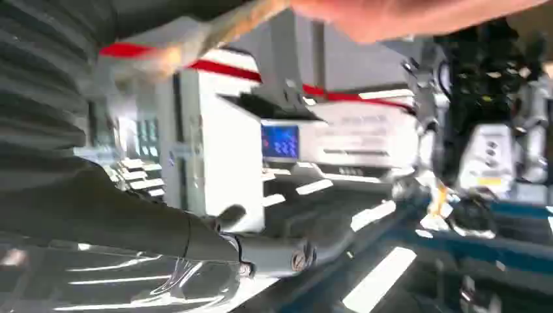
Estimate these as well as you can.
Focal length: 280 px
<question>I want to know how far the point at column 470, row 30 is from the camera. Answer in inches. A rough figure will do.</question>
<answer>59 in</answer>
